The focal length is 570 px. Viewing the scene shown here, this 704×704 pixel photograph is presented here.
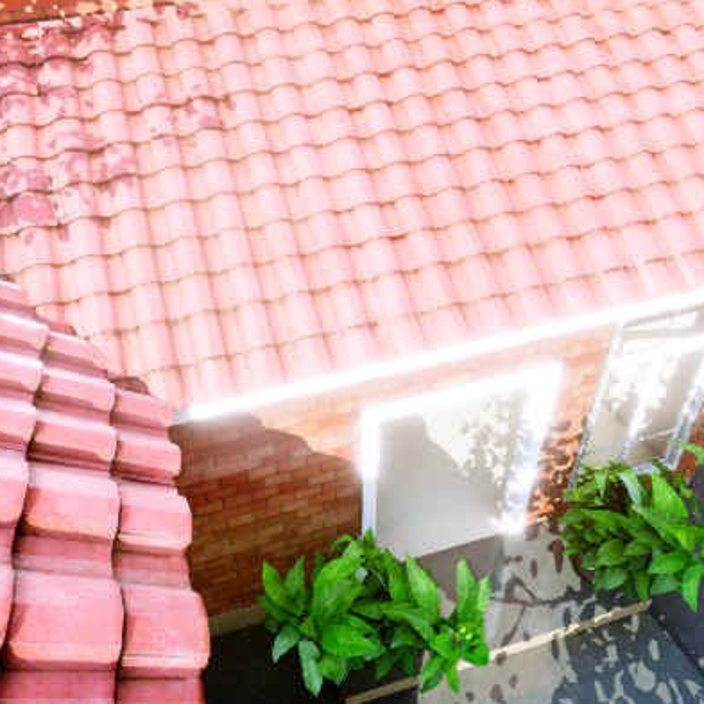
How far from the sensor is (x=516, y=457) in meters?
5.94

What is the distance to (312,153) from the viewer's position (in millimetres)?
4176

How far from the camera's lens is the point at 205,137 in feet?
13.1

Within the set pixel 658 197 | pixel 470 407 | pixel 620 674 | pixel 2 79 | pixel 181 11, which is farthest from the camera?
pixel 470 407

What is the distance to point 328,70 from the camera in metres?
4.36

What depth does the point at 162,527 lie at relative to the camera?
2771 mm

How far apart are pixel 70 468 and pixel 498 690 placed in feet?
14.6

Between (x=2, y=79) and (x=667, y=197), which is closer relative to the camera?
(x=2, y=79)

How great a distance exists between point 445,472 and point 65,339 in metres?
4.88

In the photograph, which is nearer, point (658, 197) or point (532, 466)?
point (658, 197)

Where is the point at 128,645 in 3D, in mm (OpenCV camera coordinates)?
(-886, 1135, 2245)

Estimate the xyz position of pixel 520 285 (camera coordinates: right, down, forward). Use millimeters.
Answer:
(1166, -501, 4308)

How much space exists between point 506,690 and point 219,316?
4.18m

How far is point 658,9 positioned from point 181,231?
474 centimetres

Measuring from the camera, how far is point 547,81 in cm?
488

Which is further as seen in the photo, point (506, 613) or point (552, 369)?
point (506, 613)

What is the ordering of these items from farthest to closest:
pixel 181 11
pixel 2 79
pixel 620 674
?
pixel 620 674 → pixel 181 11 → pixel 2 79

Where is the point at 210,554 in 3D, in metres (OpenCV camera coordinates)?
(-1.27, 1.74, 5.06)

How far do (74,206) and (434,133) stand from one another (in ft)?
9.03

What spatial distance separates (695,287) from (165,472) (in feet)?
13.2

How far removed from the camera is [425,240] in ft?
13.8

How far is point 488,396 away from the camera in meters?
8.10

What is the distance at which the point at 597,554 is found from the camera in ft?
17.2
